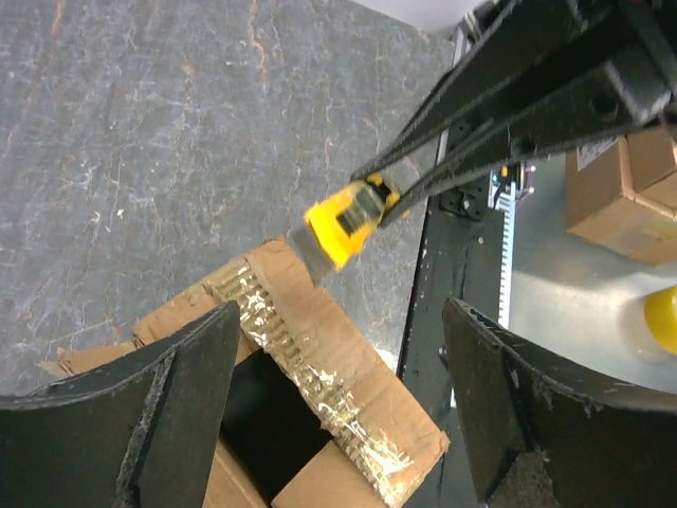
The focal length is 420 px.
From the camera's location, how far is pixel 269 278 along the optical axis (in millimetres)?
248

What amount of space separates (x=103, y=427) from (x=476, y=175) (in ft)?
0.522

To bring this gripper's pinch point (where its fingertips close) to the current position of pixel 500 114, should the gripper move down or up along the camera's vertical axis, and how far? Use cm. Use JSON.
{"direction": "up", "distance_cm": 7.6}

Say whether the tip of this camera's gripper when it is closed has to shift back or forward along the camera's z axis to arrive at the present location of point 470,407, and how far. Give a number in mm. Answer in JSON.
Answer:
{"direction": "back", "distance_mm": 32}

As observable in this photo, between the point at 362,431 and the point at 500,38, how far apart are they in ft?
0.652

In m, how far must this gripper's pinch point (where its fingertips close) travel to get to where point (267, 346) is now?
0.098

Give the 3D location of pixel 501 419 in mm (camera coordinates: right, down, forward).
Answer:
(36, 37, 93)

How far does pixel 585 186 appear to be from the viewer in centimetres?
59.7

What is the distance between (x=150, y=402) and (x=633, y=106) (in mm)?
148

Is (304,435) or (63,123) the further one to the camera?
(63,123)

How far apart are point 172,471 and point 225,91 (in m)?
0.558

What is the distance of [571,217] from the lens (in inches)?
23.84

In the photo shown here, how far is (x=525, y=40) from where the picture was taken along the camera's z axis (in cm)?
13.3

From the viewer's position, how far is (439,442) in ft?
0.781

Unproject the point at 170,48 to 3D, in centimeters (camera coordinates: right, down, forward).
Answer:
(-24.0, -28.7, 56.9)

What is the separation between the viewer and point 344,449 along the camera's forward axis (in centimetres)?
22.7

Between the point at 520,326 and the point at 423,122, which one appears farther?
the point at 520,326

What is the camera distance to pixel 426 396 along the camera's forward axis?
1.537 ft

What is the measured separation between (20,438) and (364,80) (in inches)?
25.86

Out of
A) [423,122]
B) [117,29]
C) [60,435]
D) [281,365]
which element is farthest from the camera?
[117,29]

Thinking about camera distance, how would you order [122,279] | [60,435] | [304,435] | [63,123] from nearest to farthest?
[60,435] → [304,435] → [122,279] → [63,123]

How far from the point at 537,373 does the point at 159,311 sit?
20.2cm

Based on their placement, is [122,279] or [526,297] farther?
[526,297]

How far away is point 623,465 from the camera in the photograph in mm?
55

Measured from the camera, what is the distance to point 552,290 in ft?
1.865

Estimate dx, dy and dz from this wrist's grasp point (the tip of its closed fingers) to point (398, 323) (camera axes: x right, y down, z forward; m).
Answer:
(0.066, 0.062, 0.347)

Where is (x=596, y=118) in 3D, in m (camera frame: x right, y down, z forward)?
(0.080, -0.044, 0.131)
